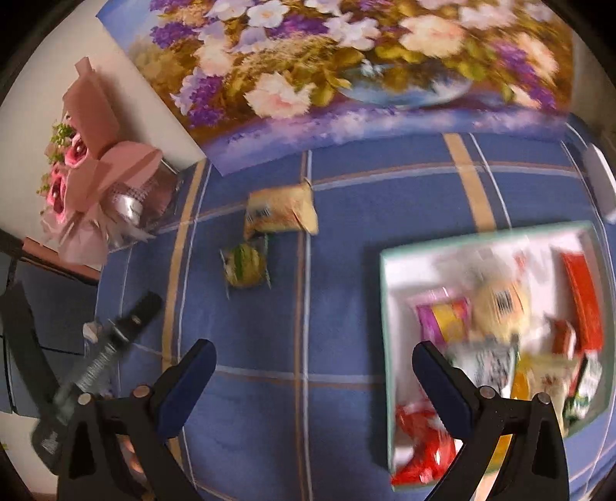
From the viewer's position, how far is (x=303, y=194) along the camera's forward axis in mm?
250

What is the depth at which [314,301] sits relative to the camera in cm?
24.7

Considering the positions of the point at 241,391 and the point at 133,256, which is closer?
the point at 241,391

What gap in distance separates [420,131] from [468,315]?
0.789 ft

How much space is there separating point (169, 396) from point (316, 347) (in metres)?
0.182

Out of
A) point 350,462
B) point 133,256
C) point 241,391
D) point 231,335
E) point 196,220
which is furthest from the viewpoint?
point 133,256

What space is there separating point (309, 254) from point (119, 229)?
33.7 centimetres

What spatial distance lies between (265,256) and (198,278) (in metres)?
0.125

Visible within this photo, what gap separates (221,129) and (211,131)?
16mm

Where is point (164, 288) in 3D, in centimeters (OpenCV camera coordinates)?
(-24.6, 2.9, 34.0)

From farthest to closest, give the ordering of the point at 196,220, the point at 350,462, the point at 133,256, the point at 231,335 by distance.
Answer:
1. the point at 133,256
2. the point at 196,220
3. the point at 231,335
4. the point at 350,462

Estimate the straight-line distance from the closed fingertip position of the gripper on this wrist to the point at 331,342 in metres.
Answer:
0.107

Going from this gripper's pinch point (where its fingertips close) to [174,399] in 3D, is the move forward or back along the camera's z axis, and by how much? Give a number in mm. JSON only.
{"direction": "back", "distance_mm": 65}

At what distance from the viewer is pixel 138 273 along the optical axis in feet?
1.266

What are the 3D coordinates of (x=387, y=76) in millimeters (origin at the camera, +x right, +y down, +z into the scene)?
(86, -222, 192)

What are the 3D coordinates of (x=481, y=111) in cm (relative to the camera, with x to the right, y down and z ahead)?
(22.2, -20.8, 19.4)

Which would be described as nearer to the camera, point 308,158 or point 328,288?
point 328,288

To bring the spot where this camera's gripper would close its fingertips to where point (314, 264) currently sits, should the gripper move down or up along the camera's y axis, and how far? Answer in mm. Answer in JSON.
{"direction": "up", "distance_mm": 43}

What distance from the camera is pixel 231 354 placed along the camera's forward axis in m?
0.263

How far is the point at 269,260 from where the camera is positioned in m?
0.280

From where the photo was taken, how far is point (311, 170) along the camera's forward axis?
298mm

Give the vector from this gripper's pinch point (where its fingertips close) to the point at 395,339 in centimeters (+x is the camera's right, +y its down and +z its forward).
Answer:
(7.7, 2.7, 7.5)

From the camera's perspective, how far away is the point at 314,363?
0.748 ft

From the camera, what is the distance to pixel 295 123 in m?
0.269

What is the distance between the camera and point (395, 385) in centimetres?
19.1

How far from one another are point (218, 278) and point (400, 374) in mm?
250
